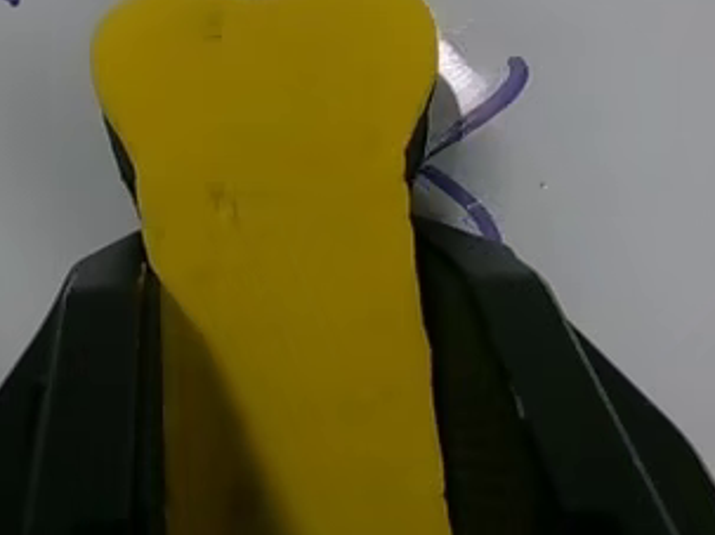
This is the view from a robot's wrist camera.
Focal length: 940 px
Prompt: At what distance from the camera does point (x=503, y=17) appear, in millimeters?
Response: I'd estimate 118 millimetres.

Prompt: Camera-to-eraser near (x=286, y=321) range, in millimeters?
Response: Looks like 85 millimetres.

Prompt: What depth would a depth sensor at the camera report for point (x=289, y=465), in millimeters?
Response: Roughly 83 millimetres from the viewpoint.

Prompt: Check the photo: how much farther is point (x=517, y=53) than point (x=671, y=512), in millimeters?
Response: About 50 millimetres.

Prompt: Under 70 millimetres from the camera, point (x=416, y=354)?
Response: no

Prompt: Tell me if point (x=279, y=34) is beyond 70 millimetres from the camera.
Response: yes

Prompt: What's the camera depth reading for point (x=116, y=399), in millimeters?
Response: Estimated at 69 millimetres.

